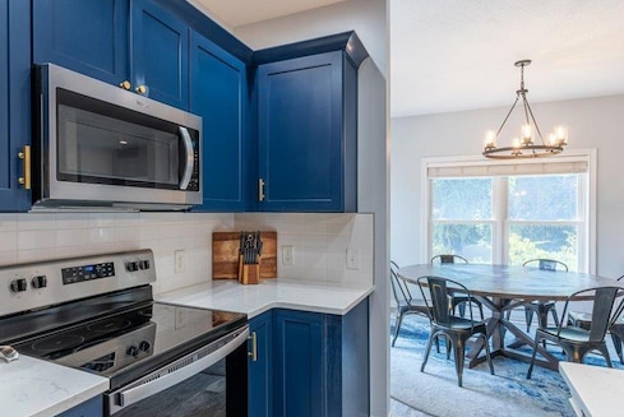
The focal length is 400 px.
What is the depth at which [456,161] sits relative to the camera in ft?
17.3

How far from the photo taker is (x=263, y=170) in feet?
7.59

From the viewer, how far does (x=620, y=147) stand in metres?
4.72

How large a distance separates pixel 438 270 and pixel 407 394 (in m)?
1.42

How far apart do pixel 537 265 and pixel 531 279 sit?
5.19 ft

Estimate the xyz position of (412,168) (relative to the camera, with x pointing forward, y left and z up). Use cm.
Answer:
(547, -133, 52)

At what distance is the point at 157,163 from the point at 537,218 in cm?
487

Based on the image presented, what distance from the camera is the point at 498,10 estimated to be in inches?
106

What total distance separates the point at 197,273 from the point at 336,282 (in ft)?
2.80

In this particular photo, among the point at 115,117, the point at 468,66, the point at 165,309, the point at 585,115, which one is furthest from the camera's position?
the point at 585,115

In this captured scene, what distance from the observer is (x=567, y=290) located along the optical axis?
10.4 ft

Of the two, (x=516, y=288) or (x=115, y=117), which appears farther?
(x=516, y=288)

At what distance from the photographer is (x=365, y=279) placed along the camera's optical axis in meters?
2.38

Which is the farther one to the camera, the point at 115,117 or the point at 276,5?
the point at 276,5

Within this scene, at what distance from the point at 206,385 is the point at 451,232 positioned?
4521 mm

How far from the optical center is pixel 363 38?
243 cm

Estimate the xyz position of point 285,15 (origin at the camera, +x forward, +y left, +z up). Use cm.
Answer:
(263, 18, 126)

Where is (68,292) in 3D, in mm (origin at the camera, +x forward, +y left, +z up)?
(1462, 957, -330)

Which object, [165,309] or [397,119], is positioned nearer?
[165,309]

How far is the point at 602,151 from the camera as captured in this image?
15.6 feet

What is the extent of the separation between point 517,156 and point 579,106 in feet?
5.68

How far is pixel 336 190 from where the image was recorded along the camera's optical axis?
217 centimetres

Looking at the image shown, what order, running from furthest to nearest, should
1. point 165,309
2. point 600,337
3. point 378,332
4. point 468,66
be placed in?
point 468,66, point 600,337, point 378,332, point 165,309
